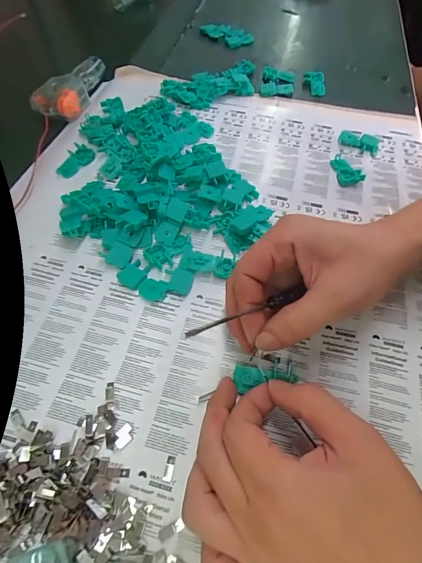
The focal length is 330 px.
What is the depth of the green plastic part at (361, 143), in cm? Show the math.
Edges: (339, 135), (378, 148)
Actual size ≈ 4.7 cm
Apparent size = sqrt((378 - 339)^2 + (148 - 135)^2) = 41 px
Distance from the camera = focal length * actual size / apparent size = 330 * 4.7 / 41 = 37.8 cm
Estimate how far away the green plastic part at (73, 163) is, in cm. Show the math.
Edges: (88, 146), (63, 177)
Actual size ≈ 4.2 cm
Apparent size = sqrt((88 - 63)^2 + (177 - 146)^2) = 40 px
Distance from the camera = focal length * actual size / apparent size = 330 * 4.2 / 40 = 34.6 cm
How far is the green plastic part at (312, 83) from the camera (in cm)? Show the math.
Edges: (314, 71), (314, 97)
Actual size ≈ 3.4 cm
Apparent size = 97 - 71 = 26 px
Distance from the camera = focal length * actual size / apparent size = 330 * 3.4 / 26 = 43.2 cm
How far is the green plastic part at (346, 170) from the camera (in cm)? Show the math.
Edges: (336, 155), (361, 182)
Actual size ≈ 3.9 cm
Apparent size = sqrt((361 - 336)^2 + (182 - 155)^2) = 37 px
Distance from the camera = focal length * actual size / apparent size = 330 * 3.9 / 37 = 34.8 cm
